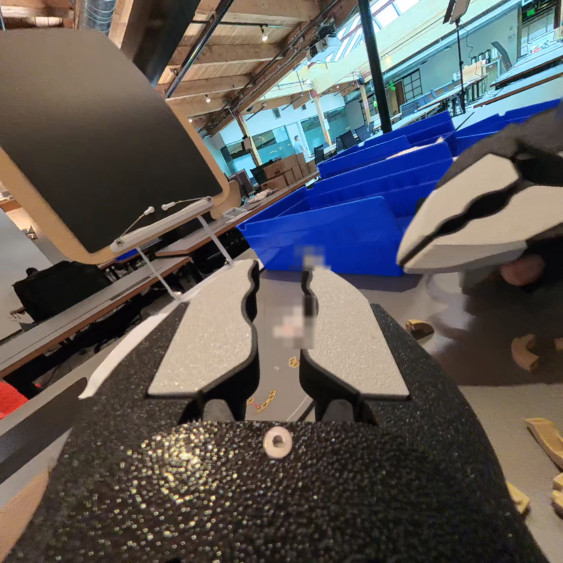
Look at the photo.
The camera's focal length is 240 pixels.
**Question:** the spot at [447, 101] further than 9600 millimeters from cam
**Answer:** No.

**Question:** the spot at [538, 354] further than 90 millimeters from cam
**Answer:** Yes.

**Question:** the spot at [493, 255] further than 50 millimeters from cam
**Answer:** Yes.

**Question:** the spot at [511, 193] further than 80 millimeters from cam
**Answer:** Yes.

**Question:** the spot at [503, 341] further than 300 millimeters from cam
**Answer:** No.

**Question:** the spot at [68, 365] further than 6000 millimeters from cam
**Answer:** No.

